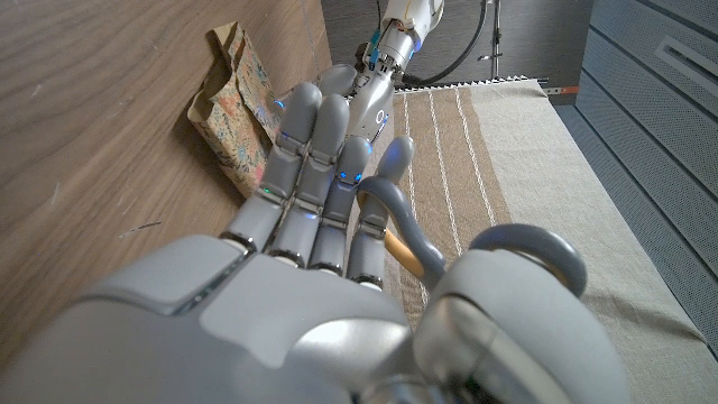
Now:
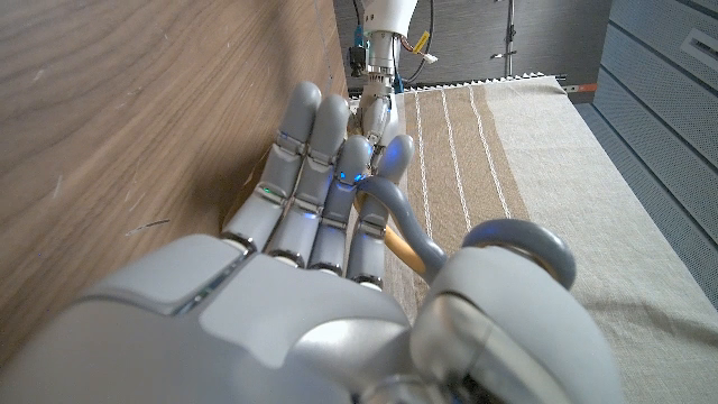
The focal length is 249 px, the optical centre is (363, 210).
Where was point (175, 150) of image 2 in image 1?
[165, 156]
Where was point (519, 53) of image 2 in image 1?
[505, 55]
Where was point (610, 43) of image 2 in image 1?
[590, 47]
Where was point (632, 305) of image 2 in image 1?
[602, 298]
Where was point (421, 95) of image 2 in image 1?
[409, 97]
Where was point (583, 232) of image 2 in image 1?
[560, 230]
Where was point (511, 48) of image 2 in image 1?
[497, 51]
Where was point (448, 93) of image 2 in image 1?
[435, 95]
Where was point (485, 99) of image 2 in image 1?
[470, 101]
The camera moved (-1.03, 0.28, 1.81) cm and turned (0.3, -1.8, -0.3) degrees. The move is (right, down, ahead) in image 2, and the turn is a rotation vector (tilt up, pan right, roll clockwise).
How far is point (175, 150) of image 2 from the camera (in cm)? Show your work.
Same point in image 1: (165, 156)
Lens distortion: small
With the camera's turn undone = (165, 156) rotated by (-0.3, 1.8, 0.3) degrees = (178, 158)
Shift in y = 158 − 150 = 8 px, too small to triangulate
Depth by eye ≈ 23.1 cm
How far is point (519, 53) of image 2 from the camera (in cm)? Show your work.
Same point in image 1: (505, 55)
Lens distortion: small, but non-square pixels can throw off triangulation
Depth by eye ≈ 177.9 cm
